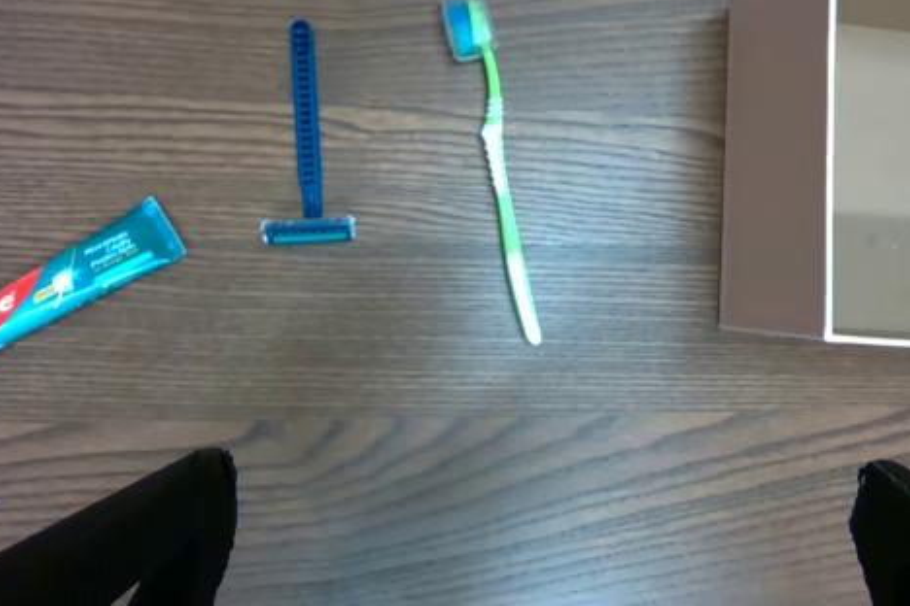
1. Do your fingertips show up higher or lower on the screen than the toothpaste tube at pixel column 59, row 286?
lower
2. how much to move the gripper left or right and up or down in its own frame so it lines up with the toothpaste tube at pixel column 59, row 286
22.6 centimeters to the left, 6.7 centimeters down
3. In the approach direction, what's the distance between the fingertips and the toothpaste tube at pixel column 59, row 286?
18.3 centimeters
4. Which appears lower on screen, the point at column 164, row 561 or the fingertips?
the point at column 164, row 561
